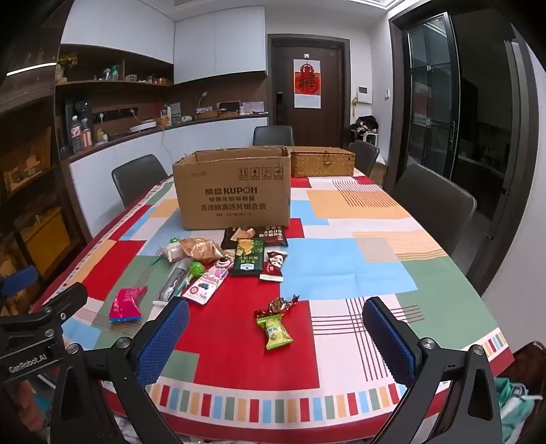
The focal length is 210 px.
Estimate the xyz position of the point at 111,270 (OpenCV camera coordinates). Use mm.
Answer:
(-330, 70, 323)

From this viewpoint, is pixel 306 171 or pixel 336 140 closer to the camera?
pixel 306 171

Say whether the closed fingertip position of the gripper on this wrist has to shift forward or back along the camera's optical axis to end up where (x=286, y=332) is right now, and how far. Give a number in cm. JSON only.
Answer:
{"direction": "forward", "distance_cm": 9.8}

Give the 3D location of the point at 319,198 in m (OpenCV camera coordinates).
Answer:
(0.120, -0.104, 0.578)

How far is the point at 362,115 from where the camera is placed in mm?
2104

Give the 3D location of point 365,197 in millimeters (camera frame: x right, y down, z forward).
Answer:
(267, -113, 586)

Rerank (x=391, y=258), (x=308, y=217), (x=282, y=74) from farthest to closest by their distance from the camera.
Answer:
1. (x=282, y=74)
2. (x=308, y=217)
3. (x=391, y=258)

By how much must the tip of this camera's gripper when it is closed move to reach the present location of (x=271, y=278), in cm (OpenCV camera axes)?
(-0.8, 2.7, 17.9)

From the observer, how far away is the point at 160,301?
26.2cm

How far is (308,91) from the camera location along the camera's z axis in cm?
212.6

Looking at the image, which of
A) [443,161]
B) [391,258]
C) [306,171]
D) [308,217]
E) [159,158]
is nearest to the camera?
[391,258]

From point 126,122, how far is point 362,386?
7.557 ft

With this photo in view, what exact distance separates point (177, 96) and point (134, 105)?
658 mm

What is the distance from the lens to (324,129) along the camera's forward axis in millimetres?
2391

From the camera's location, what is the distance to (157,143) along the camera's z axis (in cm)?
143.4

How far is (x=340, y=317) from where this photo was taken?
252 millimetres

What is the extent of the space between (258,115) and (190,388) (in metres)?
2.249

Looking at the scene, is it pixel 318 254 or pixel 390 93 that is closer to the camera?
pixel 318 254

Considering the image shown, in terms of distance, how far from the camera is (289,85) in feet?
6.854

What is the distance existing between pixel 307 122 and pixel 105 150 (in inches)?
88.14

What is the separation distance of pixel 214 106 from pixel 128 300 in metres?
2.480

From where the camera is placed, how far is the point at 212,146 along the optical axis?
206.4 cm

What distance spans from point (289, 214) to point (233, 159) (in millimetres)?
153

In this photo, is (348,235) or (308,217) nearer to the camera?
(348,235)

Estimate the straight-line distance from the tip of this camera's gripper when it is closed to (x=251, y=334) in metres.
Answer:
0.136

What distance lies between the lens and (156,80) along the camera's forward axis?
1.562 m

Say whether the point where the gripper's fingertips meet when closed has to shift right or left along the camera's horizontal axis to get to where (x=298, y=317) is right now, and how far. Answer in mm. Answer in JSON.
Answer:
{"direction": "right", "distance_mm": 27}
